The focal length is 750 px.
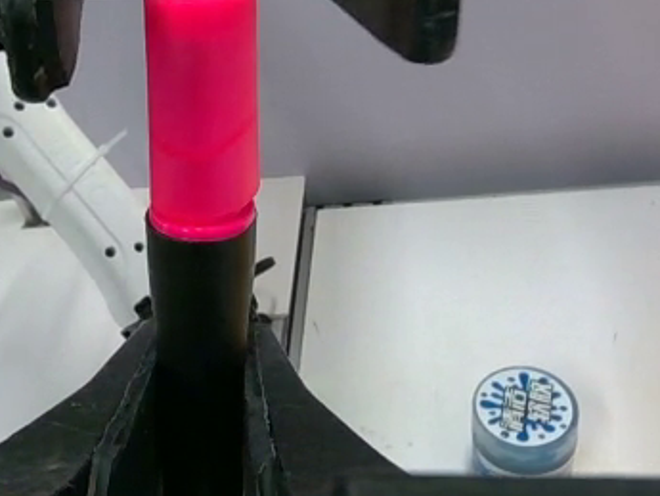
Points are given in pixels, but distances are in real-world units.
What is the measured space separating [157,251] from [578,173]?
72.1 cm

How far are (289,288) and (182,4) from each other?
0.600 metres

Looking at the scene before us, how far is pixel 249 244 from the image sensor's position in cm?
11.3

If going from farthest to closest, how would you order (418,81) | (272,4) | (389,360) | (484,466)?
(418,81), (272,4), (389,360), (484,466)

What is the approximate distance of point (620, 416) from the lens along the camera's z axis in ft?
1.834

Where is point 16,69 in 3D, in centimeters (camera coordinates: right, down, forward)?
(-3.7, -2.1, 8.5)

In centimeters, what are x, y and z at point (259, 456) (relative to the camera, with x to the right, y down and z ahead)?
(-0.8, 2.4, 8.5)

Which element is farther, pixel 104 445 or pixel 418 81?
pixel 418 81

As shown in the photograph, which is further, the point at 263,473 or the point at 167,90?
the point at 167,90

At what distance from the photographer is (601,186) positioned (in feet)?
2.569

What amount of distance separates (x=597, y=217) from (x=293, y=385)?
0.649m

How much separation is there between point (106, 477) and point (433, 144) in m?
0.711

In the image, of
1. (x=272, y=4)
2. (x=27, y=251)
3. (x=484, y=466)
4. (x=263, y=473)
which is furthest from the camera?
(x=27, y=251)

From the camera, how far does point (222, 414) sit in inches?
4.84

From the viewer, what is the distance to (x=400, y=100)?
0.732 m

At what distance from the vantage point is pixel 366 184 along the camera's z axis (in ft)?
2.632

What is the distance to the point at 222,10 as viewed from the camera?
96mm

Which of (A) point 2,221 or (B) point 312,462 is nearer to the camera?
(B) point 312,462

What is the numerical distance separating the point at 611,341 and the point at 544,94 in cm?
24.2

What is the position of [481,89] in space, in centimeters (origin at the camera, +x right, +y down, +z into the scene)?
(13.8, -14.7, 71.8)

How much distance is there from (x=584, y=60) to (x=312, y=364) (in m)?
0.361

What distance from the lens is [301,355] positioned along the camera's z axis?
62.1 centimetres

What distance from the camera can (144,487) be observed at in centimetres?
9.9
